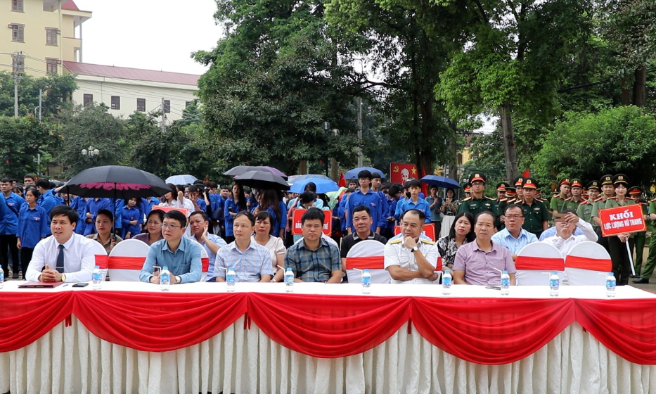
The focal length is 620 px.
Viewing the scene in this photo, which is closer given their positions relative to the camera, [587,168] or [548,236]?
[548,236]

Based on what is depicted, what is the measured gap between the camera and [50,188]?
10.8 metres

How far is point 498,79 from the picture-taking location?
52.3 ft

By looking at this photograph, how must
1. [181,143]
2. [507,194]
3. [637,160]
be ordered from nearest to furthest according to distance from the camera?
[507,194], [637,160], [181,143]

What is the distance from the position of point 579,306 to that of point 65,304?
3.65 metres

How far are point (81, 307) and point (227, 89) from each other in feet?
63.9

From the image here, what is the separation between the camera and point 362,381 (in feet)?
14.6

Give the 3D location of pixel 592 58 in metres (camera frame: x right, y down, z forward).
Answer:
(10.14, -5.30, 23.94)

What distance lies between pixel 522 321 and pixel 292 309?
64.3 inches

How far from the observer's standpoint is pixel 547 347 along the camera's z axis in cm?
444

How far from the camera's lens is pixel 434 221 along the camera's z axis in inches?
501

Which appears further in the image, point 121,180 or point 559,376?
point 121,180

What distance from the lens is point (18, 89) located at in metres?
50.4

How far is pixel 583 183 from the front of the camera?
50.9 ft

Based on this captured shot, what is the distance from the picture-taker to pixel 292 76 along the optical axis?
21156mm

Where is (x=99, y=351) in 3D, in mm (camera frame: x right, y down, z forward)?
(-1665, 1125, 4551)

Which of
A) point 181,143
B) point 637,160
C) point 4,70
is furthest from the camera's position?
point 4,70

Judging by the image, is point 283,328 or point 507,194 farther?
point 507,194

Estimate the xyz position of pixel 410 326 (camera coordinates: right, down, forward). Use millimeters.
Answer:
(589, 928, 4469)

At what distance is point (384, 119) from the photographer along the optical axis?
24.1 m

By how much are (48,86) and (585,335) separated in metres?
55.5

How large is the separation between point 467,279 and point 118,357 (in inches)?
123

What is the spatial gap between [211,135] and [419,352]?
19.5 m
